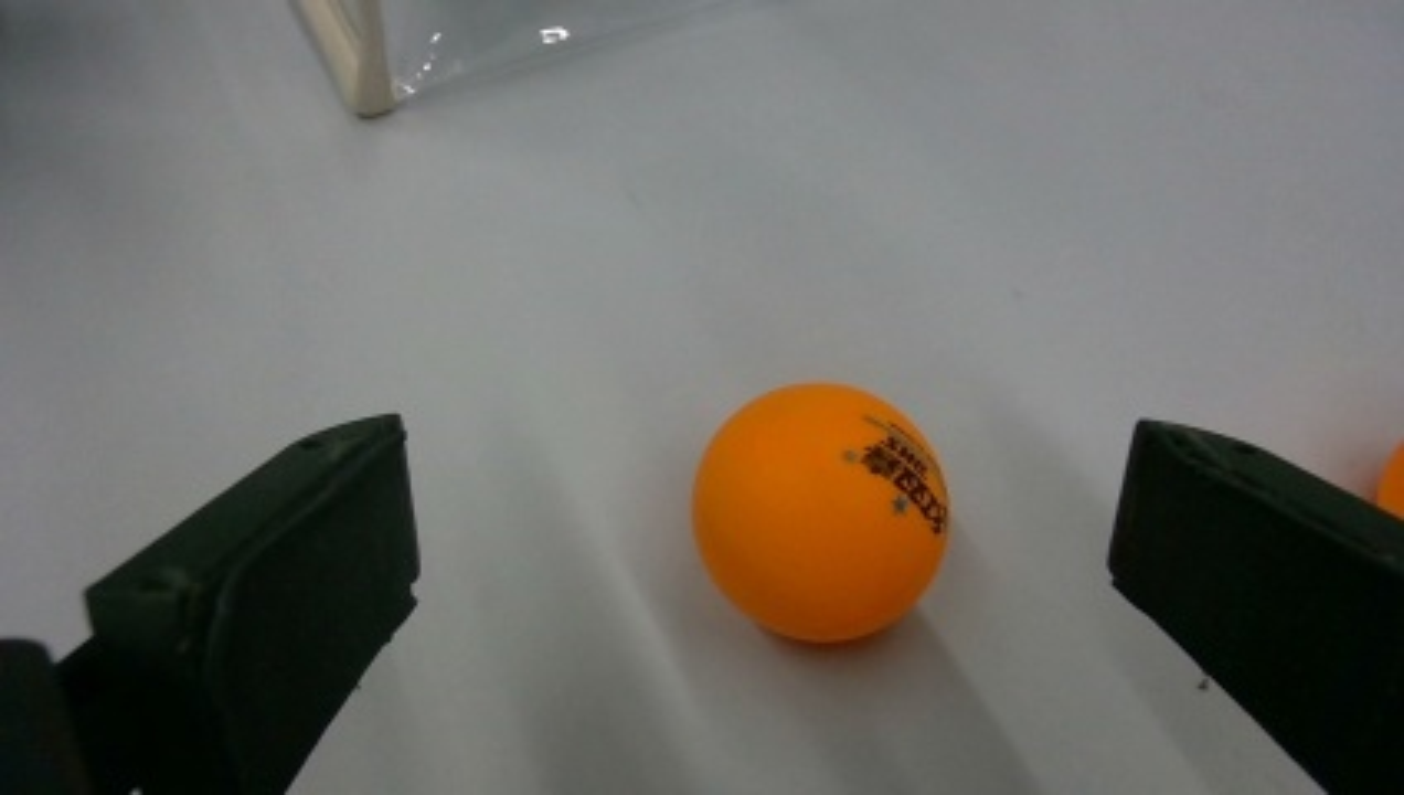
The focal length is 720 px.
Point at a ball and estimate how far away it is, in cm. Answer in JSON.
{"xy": [826, 511], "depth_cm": 9.7}
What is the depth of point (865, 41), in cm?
20.6
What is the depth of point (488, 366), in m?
0.149
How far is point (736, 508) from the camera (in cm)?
10.3
